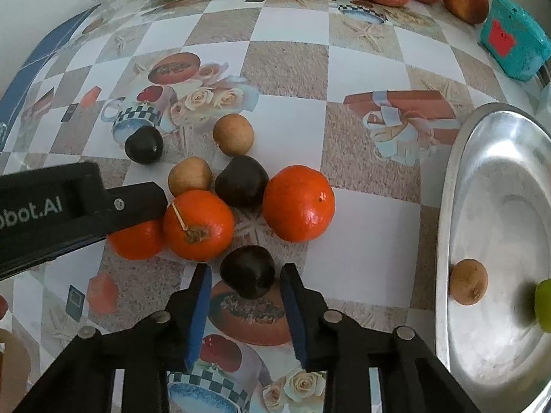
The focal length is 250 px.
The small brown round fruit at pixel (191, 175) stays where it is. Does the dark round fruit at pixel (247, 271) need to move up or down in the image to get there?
up
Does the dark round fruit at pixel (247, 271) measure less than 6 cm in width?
Yes.
